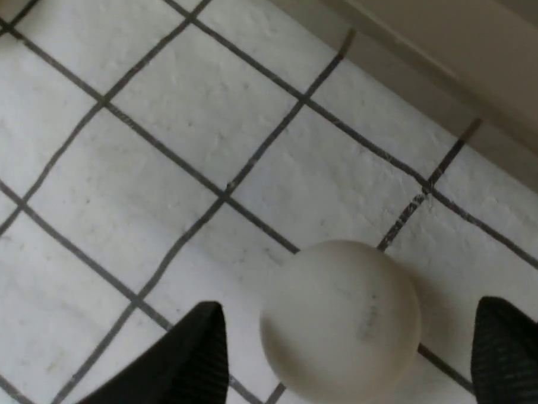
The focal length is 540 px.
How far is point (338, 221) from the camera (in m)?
0.162
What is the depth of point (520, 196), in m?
0.163
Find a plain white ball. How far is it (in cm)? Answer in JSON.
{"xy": [340, 318], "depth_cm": 12.1}
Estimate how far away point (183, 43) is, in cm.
17.8
